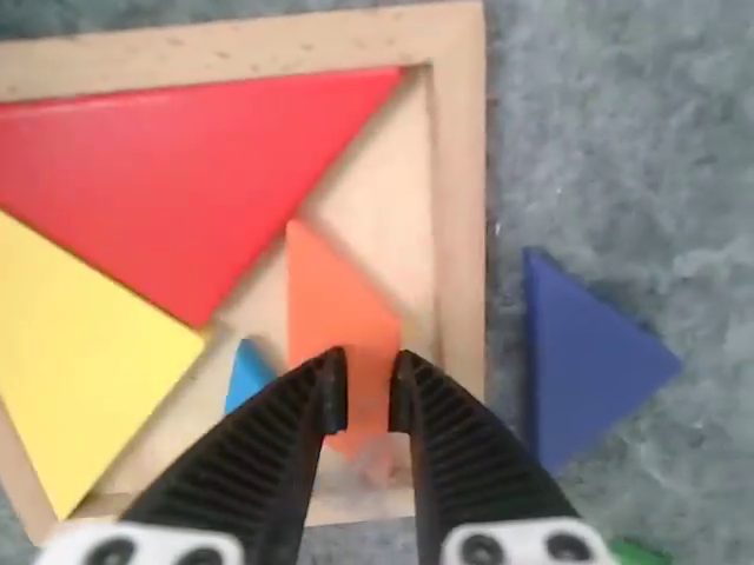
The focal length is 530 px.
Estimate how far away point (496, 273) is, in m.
0.127
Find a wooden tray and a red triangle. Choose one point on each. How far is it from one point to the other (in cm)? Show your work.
Wooden tray: pixel (398, 203), depth ≈ 12.4 cm
Red triangle: pixel (166, 185), depth ≈ 11.5 cm
Gap in the image plane ≈ 5.0 cm
Depth gap = 12.4 - 11.5 = 0.9 cm
Distance = sqrt(gap in the image plane^2 + depth gap^2) = sqrt(5.0^2 + 0.9^2) = 5.1 cm
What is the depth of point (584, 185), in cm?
11.5
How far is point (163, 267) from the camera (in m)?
0.123
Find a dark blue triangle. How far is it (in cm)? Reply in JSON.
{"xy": [595, 365], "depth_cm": 13.4}
